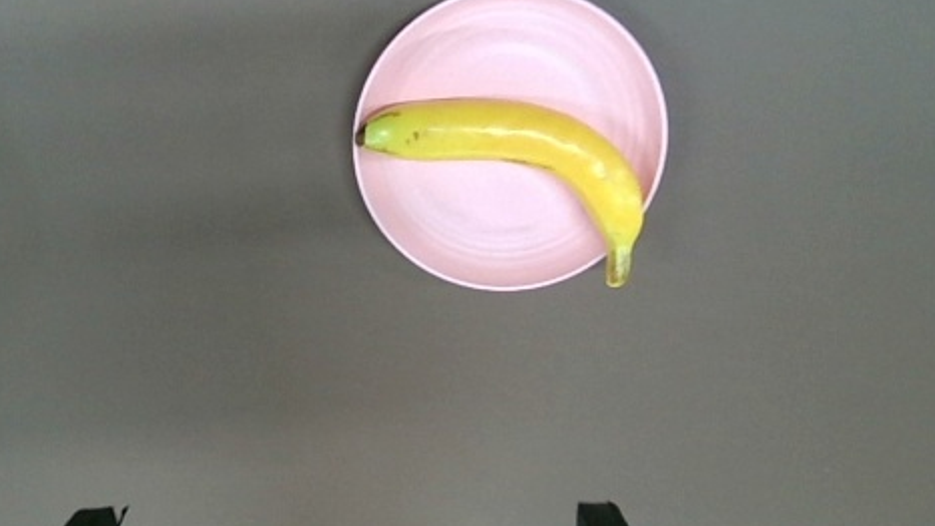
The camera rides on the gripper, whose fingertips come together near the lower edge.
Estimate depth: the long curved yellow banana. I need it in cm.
47.6
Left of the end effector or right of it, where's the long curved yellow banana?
right
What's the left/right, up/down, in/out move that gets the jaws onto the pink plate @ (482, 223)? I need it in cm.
right by 7.0, then up by 2.6, then forward by 36.6
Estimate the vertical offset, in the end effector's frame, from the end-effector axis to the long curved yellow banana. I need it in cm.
up by 8.7
